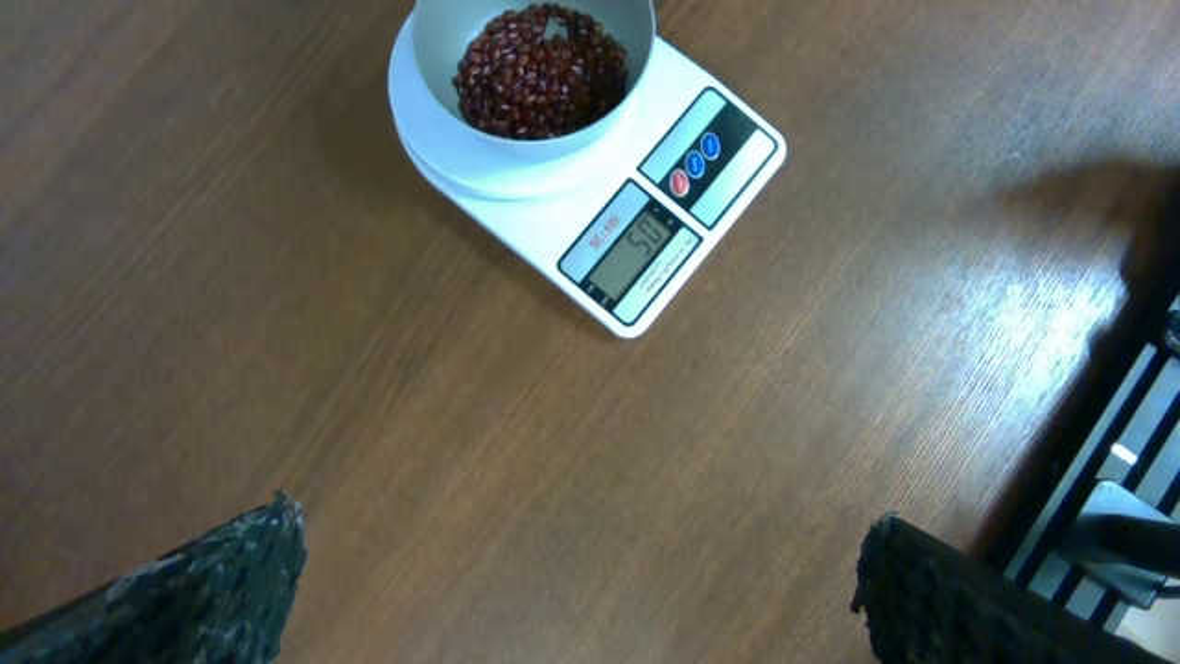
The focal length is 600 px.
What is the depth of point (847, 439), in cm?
34.0
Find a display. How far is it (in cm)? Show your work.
Position in the image: (646, 238)
Opposite edges: (601, 290), (659, 221)
Size in the image = sqrt((659 - 601)^2 + (290 - 221)^2) = 90 px
Actual size ≈ 5.2 cm
Depth = focal length * actual size / size in the image = 600 * 5.2 / 90 = 34.7 cm
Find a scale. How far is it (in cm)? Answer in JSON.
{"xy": [616, 213], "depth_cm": 34.2}
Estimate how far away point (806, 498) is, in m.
0.337
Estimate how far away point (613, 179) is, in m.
0.344
